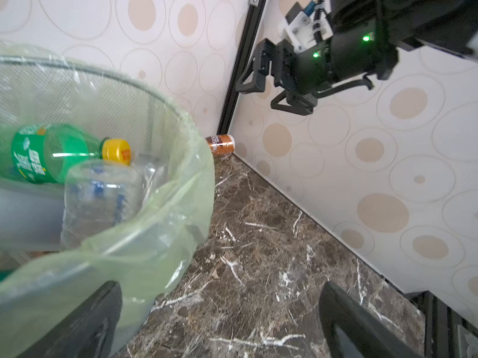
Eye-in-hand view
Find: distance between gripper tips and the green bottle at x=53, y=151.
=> 19.9 centimetres.
